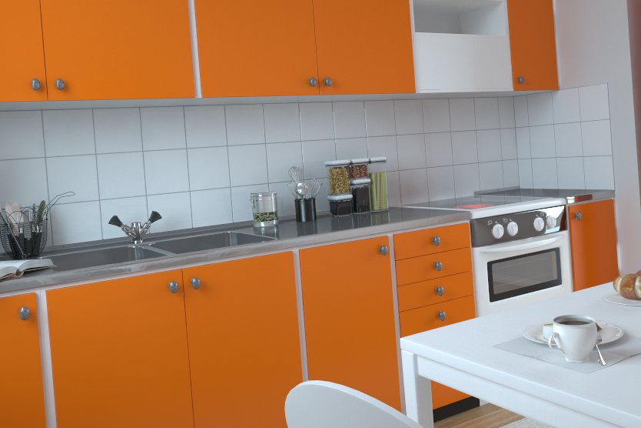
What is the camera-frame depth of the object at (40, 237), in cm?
252.7
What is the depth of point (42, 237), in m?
2.54
